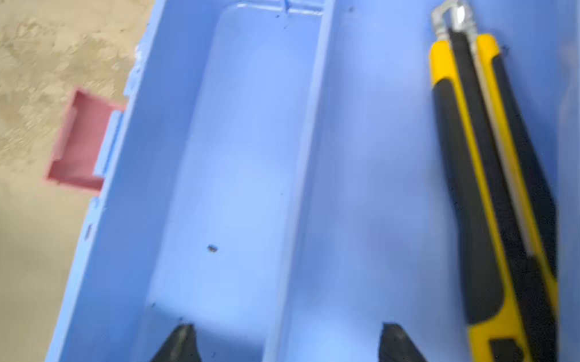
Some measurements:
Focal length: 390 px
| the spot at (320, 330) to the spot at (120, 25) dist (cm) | 25 |
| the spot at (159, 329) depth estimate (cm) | 24 |
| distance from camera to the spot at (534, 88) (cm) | 17 |
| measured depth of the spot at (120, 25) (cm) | 29 |
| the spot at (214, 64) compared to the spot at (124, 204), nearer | spot at (124, 204) |
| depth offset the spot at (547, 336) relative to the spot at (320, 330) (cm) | -2 |
